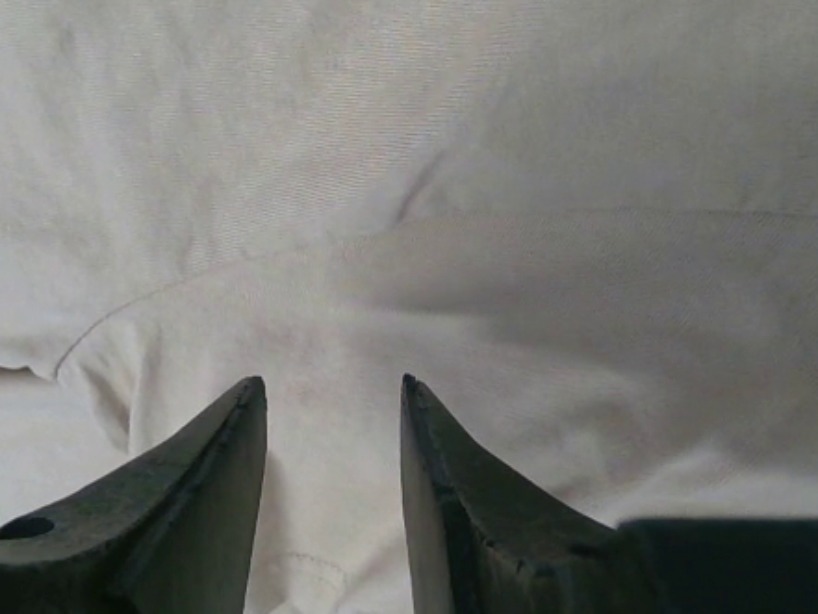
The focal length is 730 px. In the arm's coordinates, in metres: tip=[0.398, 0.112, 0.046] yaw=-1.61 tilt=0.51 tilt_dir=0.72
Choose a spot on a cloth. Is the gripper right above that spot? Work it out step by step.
Cloth: at (557, 141)
Going straight down, the gripper lands at: (381, 320)
Error right in the image ≈ 0.035 m
Error up in the image ≈ 0.047 m
Image right, in the arm's axes = (cos(yaw), sin(yaw)) = (cos(-1.61), sin(-1.61)) = (-0.039, -0.999)
Image up, in the arm's axes = (-sin(yaw), cos(yaw)) = (0.999, -0.039)
Move = error right × image right + error up × image up = 0.035 × (-0.039, -0.999) + 0.047 × (0.999, -0.039) = (0.046, -0.037) m
Target = tip + move = (0.398, 0.112) + (0.046, -0.037) = (0.444, 0.075) m
Distance to move = √(0.046² + (-0.037)²) = 0.059 m
Lined up (within 0.02 m)? 0.059 ≥ 0.02, so no
